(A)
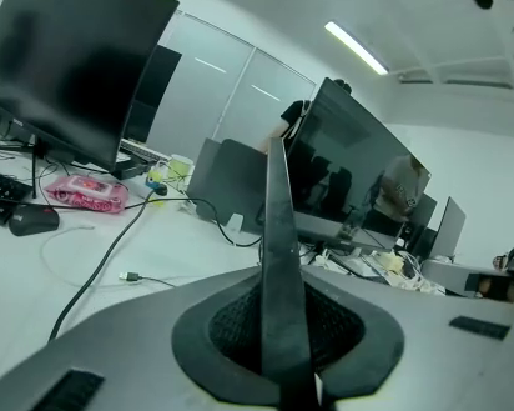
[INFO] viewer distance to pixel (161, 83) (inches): 22.5
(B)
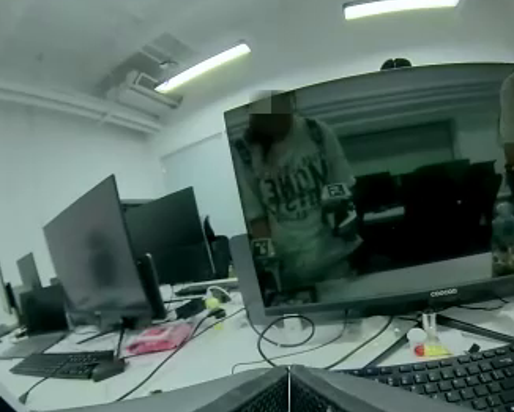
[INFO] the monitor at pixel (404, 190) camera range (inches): 12.4
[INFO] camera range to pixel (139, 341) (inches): 21.8
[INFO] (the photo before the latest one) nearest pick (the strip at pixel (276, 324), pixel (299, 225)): strip at pixel (276, 324)
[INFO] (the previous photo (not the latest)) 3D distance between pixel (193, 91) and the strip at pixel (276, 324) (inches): 119.3
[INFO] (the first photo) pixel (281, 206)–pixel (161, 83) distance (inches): 28.9
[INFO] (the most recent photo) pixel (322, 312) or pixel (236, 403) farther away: pixel (322, 312)
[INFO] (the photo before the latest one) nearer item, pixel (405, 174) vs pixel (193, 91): pixel (405, 174)
